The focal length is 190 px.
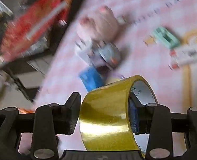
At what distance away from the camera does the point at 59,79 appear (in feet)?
1.614

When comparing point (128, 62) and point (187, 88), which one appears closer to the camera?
point (187, 88)

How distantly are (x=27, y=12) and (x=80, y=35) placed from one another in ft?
1.660

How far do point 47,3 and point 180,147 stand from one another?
704 mm

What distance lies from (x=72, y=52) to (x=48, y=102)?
0.493 feet

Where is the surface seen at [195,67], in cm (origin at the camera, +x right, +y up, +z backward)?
(15.3, 1.6, -28.3)

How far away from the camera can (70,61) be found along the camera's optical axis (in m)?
0.508

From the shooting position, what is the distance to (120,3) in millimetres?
516

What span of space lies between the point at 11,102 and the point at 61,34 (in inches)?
78.15

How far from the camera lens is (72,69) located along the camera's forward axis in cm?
48.3

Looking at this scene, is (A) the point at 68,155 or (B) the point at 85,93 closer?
(A) the point at 68,155

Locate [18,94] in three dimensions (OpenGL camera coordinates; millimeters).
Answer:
(-961, -203, -2261)

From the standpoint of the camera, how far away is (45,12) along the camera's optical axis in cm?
68.8

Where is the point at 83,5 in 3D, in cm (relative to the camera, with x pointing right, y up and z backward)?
(-5.3, 25.9, -65.4)

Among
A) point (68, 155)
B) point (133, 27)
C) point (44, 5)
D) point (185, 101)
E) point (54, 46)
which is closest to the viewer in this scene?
point (68, 155)

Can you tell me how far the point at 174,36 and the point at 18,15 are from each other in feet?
2.414

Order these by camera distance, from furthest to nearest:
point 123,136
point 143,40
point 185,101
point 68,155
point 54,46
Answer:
point 54,46 → point 143,40 → point 185,101 → point 123,136 → point 68,155

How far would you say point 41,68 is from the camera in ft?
5.301

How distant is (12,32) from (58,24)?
12.32 inches

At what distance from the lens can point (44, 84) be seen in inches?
20.65

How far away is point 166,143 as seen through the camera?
6.6 centimetres

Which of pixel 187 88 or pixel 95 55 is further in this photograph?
pixel 95 55

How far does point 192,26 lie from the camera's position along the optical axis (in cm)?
32.5
